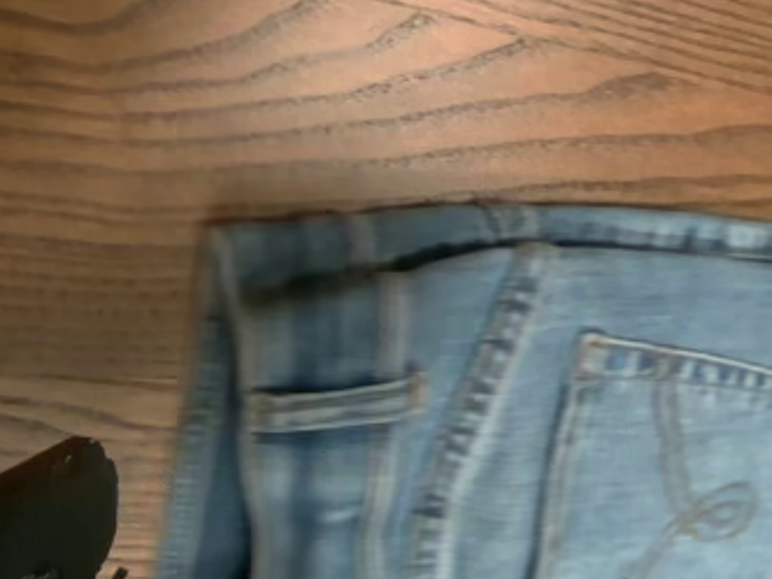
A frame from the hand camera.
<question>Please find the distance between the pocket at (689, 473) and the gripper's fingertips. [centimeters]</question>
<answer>21.8 centimetres</answer>
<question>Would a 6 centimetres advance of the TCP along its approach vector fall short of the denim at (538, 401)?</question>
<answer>yes</answer>
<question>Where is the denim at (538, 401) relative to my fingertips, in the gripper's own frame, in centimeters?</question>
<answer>2.2 centimetres to the right, 10.1 centimetres down and 13.7 centimetres forward</answer>
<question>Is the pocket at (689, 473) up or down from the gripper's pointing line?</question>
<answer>down</answer>
